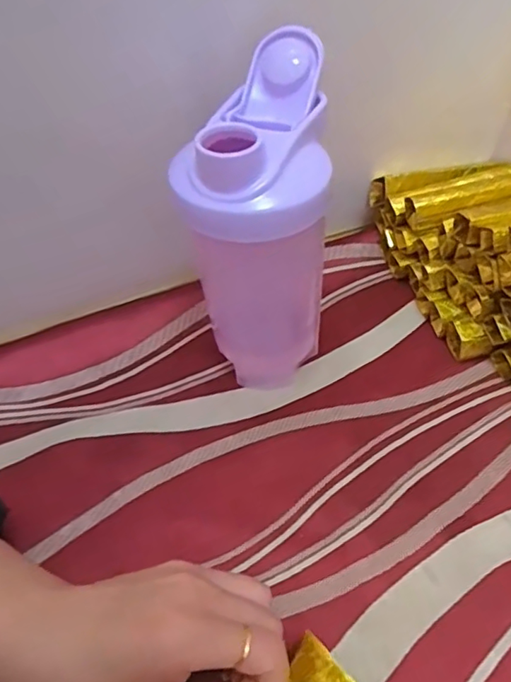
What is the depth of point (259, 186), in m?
0.305
